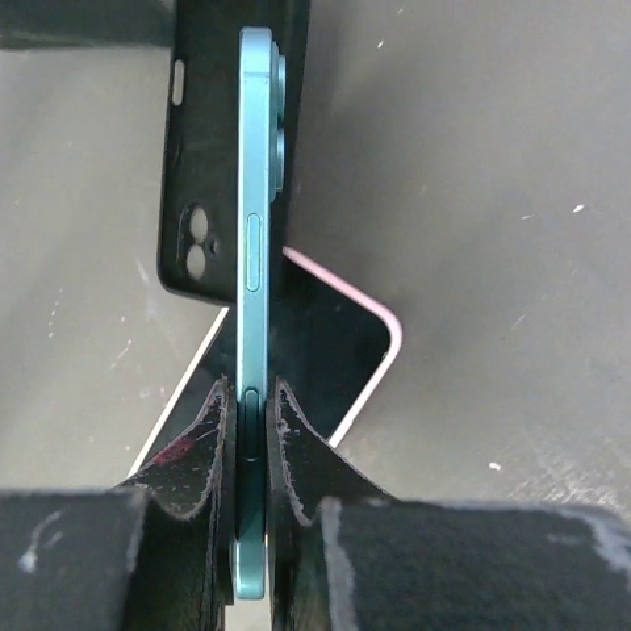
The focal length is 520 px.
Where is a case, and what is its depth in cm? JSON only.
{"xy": [193, 197], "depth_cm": 24.6}
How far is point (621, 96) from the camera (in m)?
0.188
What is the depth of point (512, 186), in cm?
20.2
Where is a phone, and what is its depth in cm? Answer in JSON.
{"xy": [254, 237], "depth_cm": 11.4}
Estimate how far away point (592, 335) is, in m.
0.195
